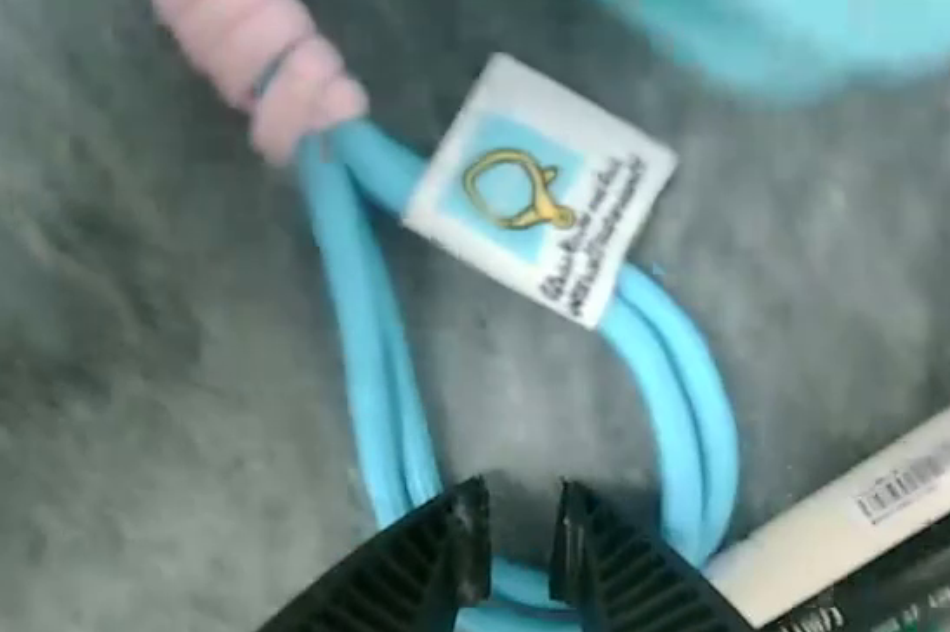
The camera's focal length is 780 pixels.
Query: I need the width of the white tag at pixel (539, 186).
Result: 0.029 meters.
